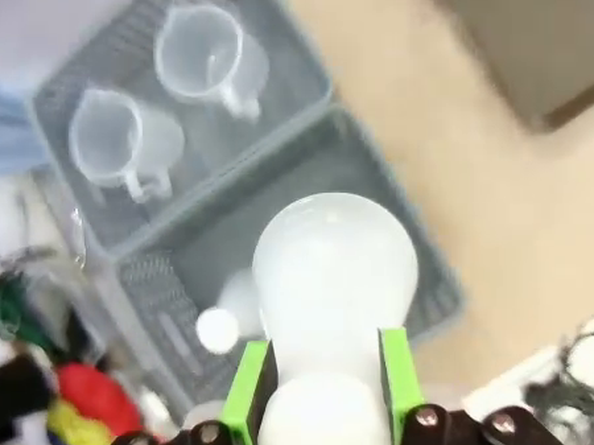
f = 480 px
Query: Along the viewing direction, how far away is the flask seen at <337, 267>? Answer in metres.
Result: Around 0.181 metres
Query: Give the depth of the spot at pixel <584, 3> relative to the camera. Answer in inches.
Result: Around 18.2 inches
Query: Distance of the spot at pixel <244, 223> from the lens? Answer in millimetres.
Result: Around 577 millimetres
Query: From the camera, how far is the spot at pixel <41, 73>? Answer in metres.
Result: Around 1.707 metres
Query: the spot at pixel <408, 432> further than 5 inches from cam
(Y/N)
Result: N
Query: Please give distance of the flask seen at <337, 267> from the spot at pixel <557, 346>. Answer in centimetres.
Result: Around 60.1 centimetres
